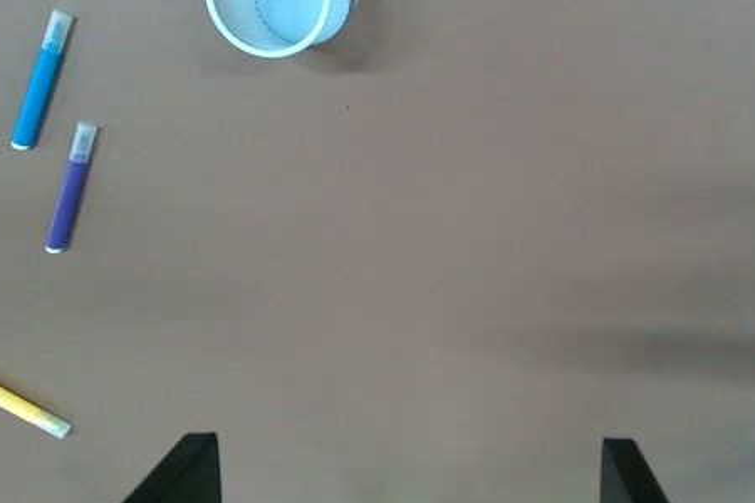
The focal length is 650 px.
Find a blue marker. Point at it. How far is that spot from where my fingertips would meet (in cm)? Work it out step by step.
Where the fingertips would meet: pixel (417, 451), depth ≈ 16.4 cm
Blue marker: pixel (26, 133), depth ≈ 58.0 cm
Ahead = object depth − fingertip depth = 58.0 − 16.4 = 41.6 cm
Right of the fingertips ≈ -38.1 cm
Down from the fingertips ≈ -13.4 cm
Distance = √(ahead² + right² + down²) = √(41.6² + (-38.1)² + (-13.4)²) = 58.0 cm
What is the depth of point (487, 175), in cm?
59.0
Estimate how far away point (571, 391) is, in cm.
64.9
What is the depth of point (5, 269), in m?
0.630
